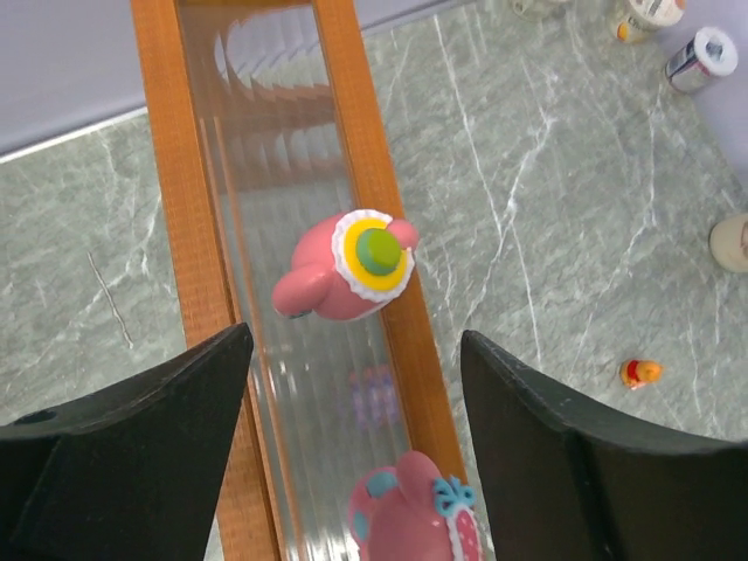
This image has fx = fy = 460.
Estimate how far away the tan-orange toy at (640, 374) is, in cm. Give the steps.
Actual size ~ 4.3 cm
Edge pixels: (621, 374), (660, 374)
Size in the image = 660 - 621 = 39 px
Distance = focal length * actual size / size in the image = 460 * 4.3 / 39 = 50.7 cm
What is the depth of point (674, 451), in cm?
4.5
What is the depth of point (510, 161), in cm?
58.5
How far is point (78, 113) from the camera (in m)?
0.473
